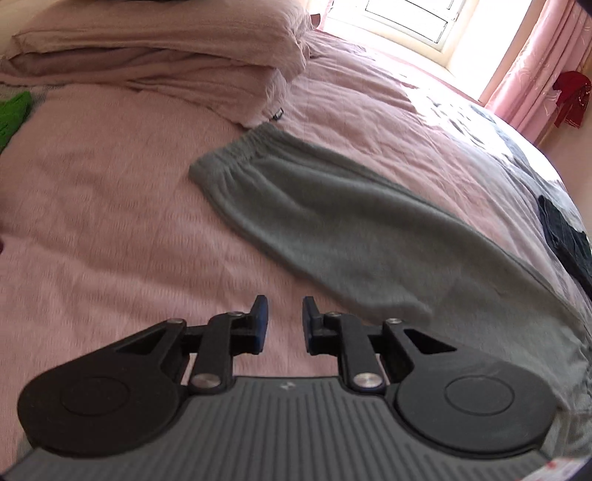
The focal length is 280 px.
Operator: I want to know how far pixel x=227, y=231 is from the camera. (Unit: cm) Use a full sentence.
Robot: The estimated depth of pixel x=227, y=231 from the camera is 25.2 cm.
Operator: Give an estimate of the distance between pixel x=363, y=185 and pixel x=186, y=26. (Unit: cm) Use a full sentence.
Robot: The direct distance between pixel x=363, y=185 and pixel x=186, y=26 works out to 38.1 cm.
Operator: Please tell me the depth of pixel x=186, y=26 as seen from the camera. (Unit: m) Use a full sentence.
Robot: From where the picture was taken, pixel x=186, y=26 is about 0.332 m away.
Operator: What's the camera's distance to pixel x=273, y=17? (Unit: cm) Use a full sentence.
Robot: Pixel x=273, y=17 has a depth from the camera of 32.9 cm.
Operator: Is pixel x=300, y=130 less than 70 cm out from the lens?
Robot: Yes.
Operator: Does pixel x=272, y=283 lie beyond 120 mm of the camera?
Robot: Yes.
